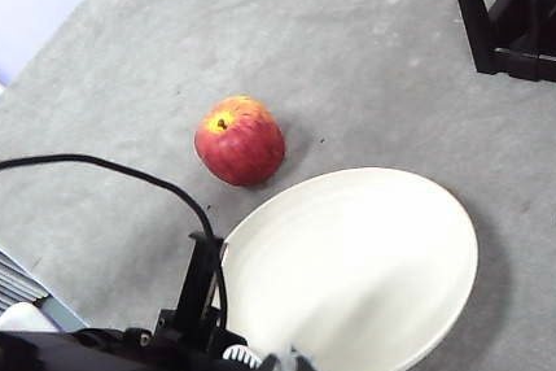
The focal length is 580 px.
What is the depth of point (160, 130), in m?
0.639
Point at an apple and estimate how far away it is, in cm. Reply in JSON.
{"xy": [240, 142], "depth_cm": 48.5}
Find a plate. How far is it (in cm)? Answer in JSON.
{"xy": [366, 269], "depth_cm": 44.0}
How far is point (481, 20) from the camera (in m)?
0.440
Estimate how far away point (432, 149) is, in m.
0.468
